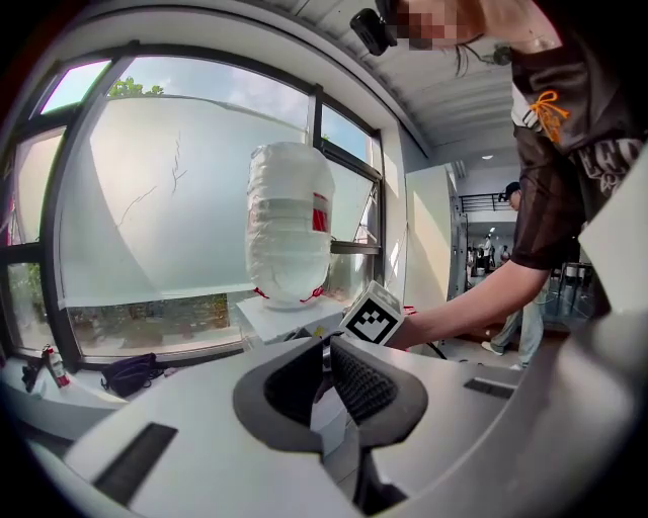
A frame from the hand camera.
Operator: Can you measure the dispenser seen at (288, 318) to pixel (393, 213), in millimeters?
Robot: 1529 millimeters
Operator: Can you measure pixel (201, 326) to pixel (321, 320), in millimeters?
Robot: 875 millimeters
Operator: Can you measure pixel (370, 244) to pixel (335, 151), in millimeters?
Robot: 991 millimeters
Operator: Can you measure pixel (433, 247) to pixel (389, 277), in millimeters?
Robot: 556 millimeters
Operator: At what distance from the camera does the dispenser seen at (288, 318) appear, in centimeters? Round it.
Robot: 37 centimeters
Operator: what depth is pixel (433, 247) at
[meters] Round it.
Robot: 1.21 meters
